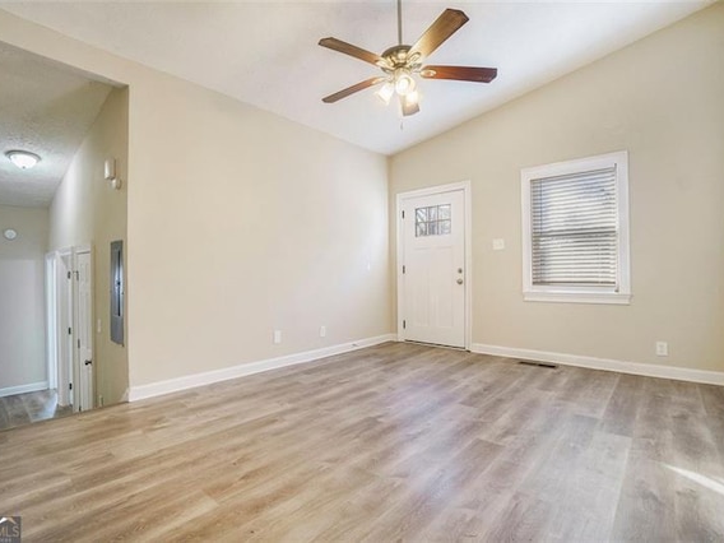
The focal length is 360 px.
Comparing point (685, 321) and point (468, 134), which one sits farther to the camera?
point (468, 134)

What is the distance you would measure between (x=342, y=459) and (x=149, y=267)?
7.54ft

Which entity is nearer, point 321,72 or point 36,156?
point 321,72

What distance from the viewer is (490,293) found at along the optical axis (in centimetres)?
473

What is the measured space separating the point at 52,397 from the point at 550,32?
828 cm

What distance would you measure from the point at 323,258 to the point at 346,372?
152 centimetres

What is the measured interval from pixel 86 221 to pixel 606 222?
5.73m

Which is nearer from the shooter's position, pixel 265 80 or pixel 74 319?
pixel 265 80

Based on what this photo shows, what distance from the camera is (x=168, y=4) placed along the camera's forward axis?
252cm

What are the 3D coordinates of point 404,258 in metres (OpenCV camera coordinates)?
(0.64, -0.20, 5.58)

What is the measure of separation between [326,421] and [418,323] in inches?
119

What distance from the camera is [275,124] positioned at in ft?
13.5

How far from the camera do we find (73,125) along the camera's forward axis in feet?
12.5

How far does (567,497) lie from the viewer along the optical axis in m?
1.75

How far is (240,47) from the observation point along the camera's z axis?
119 inches

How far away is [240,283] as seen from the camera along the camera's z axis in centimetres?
376

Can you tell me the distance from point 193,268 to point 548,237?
3.92 metres

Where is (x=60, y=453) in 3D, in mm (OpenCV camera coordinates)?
(-1807, 1087, 2117)

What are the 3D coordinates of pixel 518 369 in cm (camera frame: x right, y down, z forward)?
(168, 105, 400)

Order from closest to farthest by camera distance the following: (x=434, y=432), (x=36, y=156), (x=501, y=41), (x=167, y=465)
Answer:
(x=167, y=465) → (x=434, y=432) → (x=501, y=41) → (x=36, y=156)

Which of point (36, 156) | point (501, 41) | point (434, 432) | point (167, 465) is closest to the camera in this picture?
point (167, 465)

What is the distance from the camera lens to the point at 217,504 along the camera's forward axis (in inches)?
65.6

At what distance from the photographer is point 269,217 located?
4047 mm
